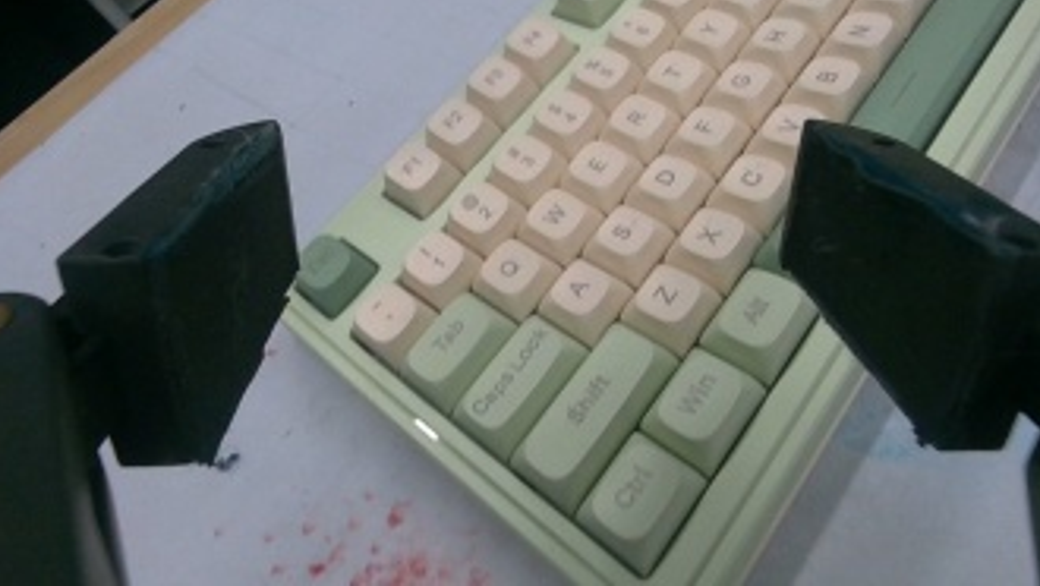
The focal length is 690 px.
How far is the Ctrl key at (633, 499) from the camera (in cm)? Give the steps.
Actual span: about 1.6 cm
Edge pixels: (604, 480), (674, 527)
Span in the image = sqrt((674 - 604)^2 + (527 - 480)^2) = 84 px
Depth = focal length * actual span / span in the image = 690 * 1.6 / 84 = 13.1 cm
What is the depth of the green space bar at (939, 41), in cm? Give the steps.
Actual span: about 1.7 cm
Edge pixels: (917, 27), (975, 65)
Span in the image = sqrt((975 - 917)^2 + (65 - 27)^2) = 69 px
Depth = focal length * actual span / span in the image = 690 * 1.7 / 69 = 17.0 cm
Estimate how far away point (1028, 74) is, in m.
0.173
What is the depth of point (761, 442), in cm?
14.1
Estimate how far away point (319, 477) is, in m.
0.193
